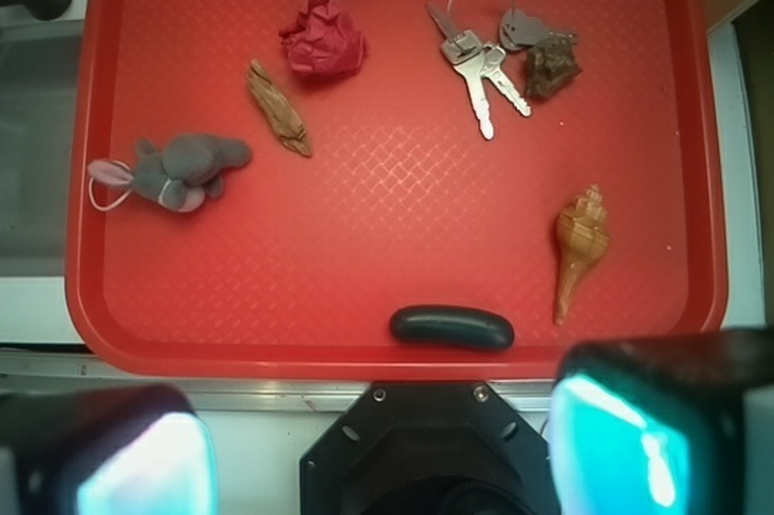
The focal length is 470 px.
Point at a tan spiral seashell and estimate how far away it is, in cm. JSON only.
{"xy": [580, 248], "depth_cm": 27.7}
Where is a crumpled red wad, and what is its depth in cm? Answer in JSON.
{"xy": [321, 41], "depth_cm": 26.1}
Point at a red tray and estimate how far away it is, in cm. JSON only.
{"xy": [381, 327], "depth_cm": 28.8}
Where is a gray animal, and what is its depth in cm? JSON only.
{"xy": [175, 170], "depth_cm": 26.1}
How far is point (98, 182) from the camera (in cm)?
28.6
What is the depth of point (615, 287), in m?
0.290
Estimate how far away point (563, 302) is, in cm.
28.6
